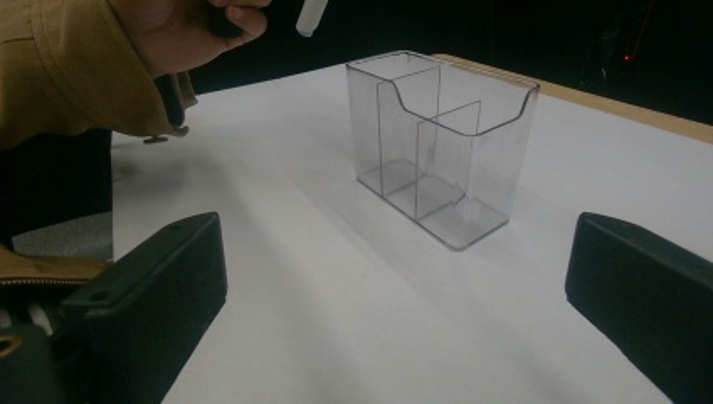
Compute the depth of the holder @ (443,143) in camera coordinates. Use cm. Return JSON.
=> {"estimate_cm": 21.4}
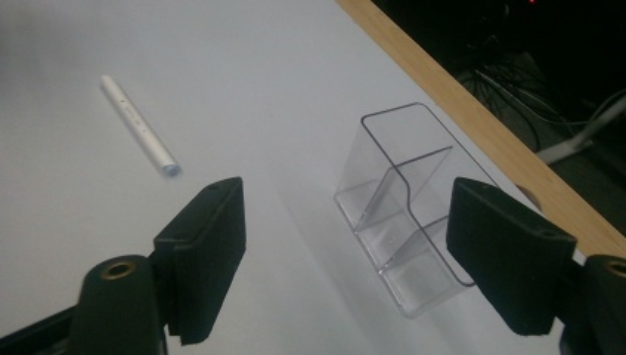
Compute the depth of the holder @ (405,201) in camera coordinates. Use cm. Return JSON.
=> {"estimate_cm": 20.5}
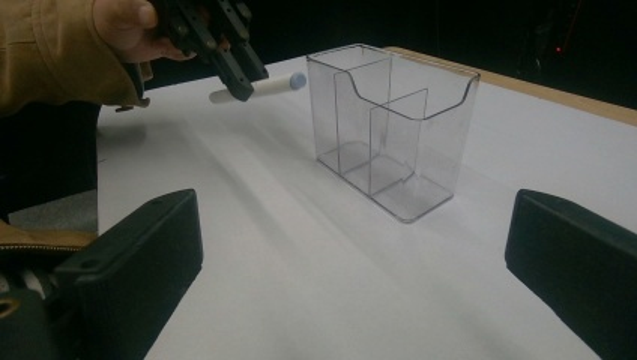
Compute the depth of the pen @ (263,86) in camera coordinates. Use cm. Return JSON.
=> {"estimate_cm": 27.4}
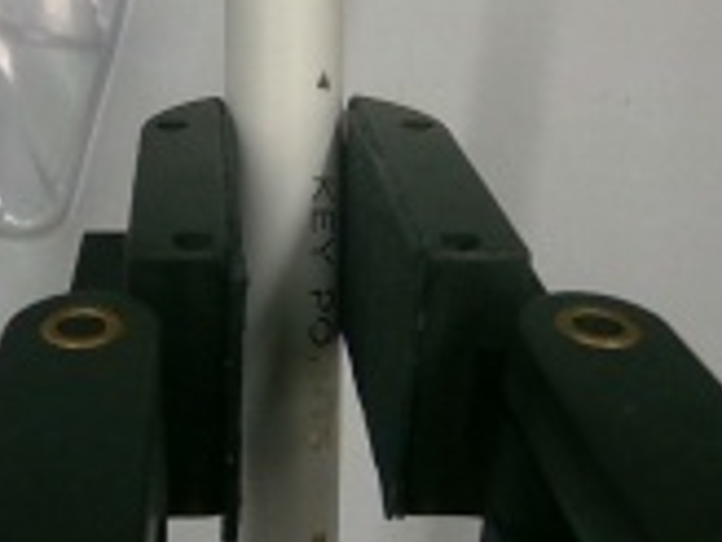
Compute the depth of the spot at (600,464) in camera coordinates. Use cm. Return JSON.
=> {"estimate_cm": 6.5}
